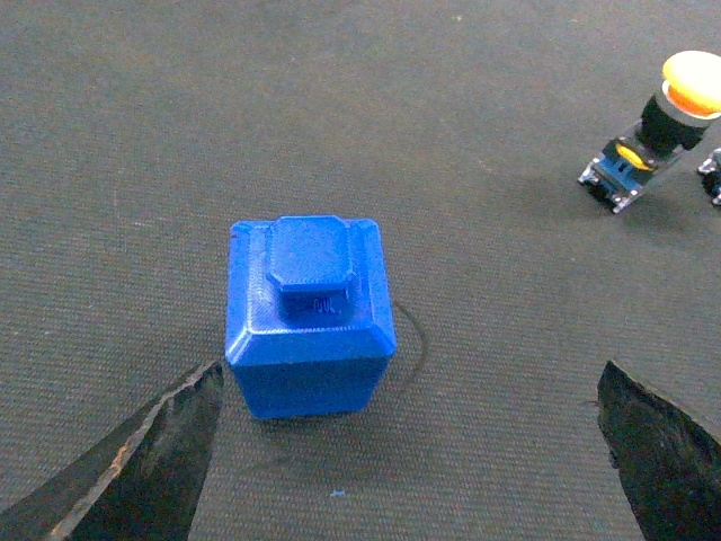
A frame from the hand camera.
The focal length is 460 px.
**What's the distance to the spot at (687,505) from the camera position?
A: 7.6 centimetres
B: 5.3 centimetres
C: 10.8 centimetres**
A

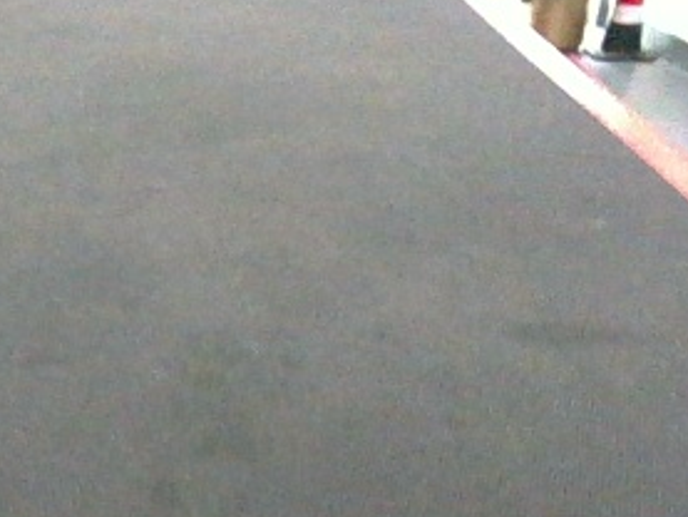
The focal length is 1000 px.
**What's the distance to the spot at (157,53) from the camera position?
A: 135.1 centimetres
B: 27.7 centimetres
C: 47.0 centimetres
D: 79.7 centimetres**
D

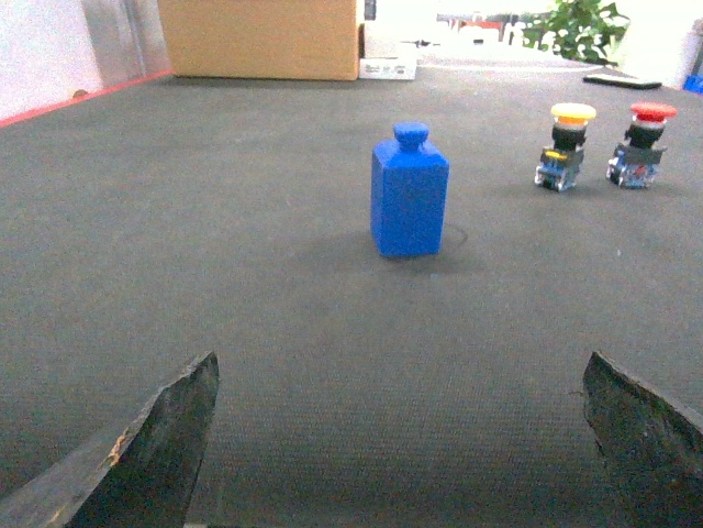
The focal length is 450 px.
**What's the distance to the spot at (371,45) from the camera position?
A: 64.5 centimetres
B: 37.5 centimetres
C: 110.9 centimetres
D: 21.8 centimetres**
C

